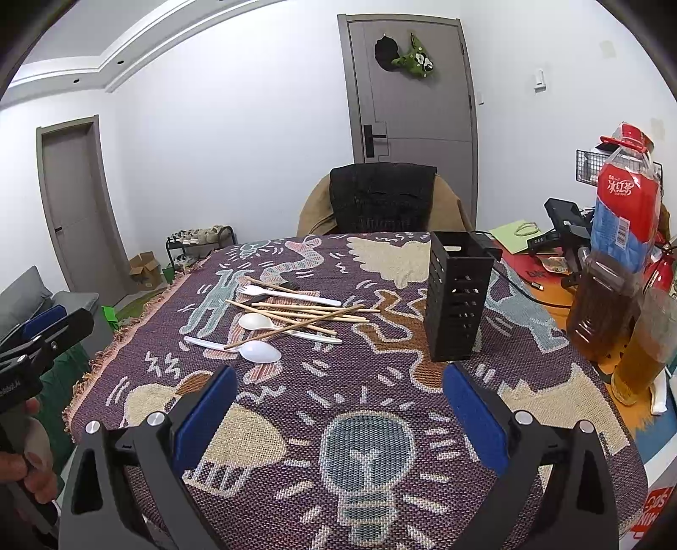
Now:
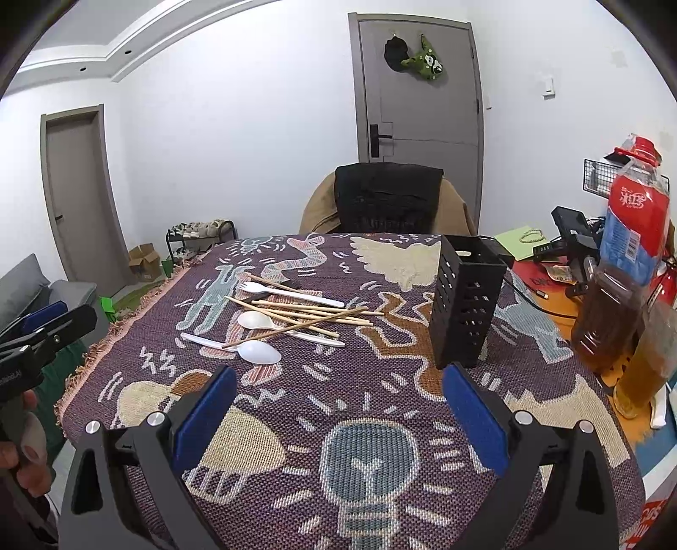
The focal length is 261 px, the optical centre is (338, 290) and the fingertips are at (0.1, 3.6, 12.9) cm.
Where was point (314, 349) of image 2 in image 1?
[312, 347]
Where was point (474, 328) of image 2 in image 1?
[466, 321]
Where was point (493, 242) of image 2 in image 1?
[484, 236]
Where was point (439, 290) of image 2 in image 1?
[431, 285]
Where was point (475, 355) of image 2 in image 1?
[469, 347]
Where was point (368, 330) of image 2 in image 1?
[364, 326]
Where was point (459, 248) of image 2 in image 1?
[448, 243]
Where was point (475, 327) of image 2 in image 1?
[467, 319]
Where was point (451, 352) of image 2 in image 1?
[444, 345]
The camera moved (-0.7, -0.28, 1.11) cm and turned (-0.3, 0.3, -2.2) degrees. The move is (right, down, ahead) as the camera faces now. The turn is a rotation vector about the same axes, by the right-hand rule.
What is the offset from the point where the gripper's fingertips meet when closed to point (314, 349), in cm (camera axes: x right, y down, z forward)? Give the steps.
Same point in image 1: (312, 347)
Lens distortion: small
With the camera's turn undone = (312, 347) rotated by (0.3, -0.3, 2.2) degrees = (309, 345)
Disparity in x = 309 - 314 = -5 px, too small to triangulate
Depth by eye ≈ 29.3 cm
Right of the camera ≈ -2.7 cm
Down from the camera ≈ 6.8 cm
From the fingertips = (right, down, depth) - fingertips = (-2.7, 6.8, 29.3) - (0.1, 3.6, 12.9) = (-2.8, 3.2, 16.4) cm
Between the fingers? no
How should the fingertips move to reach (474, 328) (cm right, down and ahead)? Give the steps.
Same point in image 1: (466, 321)
Lens distortion: too large to triangulate
Depth by eye ≈ 22.1 cm
Right of the camera ≈ 12.9 cm
Down from the camera ≈ 3.7 cm
From the fingertips = (right, down, depth) - fingertips = (12.9, 3.7, 22.1) - (0.1, 3.6, 12.9) = (12.8, 0.1, 9.2) cm
Between the fingers? no
